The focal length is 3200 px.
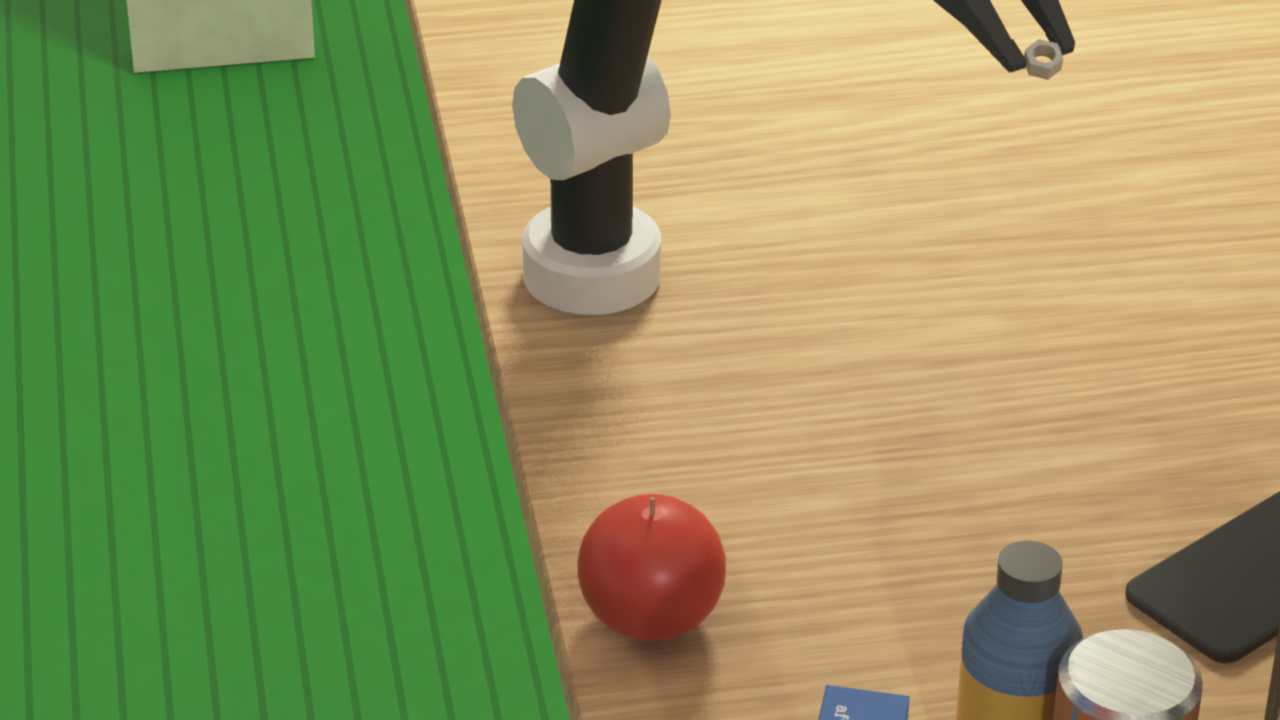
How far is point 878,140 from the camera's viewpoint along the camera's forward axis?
2.064 metres

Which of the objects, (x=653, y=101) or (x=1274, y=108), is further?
(x=1274, y=108)

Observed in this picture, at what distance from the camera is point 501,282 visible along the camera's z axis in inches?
76.06

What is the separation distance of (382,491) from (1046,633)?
1.484 metres

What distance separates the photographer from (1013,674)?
149.9 cm

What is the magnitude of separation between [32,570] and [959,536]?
1.300 metres

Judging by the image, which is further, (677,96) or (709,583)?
(677,96)

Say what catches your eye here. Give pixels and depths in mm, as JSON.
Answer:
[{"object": "nut", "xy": [1043, 67], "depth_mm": 1490}]

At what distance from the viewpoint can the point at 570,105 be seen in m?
1.822

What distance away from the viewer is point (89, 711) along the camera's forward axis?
267.8 cm

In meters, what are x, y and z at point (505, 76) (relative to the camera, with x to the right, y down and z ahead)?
(-0.089, -0.189, 2.125)

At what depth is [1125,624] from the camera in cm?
168.2

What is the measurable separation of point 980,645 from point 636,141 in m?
0.466

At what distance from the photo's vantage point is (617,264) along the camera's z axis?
1887 millimetres

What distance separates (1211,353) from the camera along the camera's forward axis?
1878mm

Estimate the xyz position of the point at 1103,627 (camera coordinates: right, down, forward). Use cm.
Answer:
(24.4, 14.1, 168.0)

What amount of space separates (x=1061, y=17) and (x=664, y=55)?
0.669m

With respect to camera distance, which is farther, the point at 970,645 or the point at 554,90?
the point at 554,90
